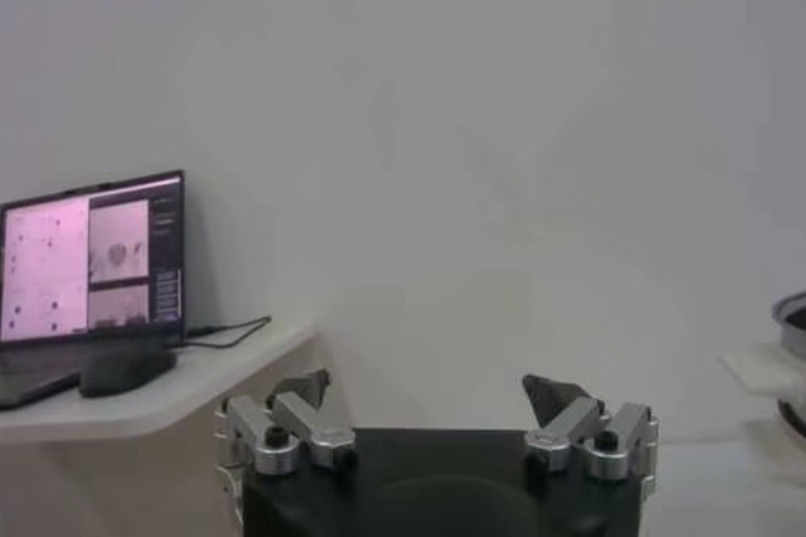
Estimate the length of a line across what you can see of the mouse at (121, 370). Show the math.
Physical span ≈ 9.7 cm
Endpoints: (81, 380), (176, 357)
Span in the image = √((176 - 81)² + (380 - 357)²) = 98 px
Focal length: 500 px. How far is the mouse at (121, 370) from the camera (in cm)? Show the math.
Depth = focal length × physical span / span in the image = 500 × 9.7 / 98 = 49.5 cm
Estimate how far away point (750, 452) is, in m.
0.357
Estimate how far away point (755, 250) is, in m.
0.596
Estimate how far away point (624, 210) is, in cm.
62.9
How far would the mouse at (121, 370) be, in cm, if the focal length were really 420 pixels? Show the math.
Depth = focal length × physical span / span in the image = 420 × 9.7 / 98 = 41.6 cm
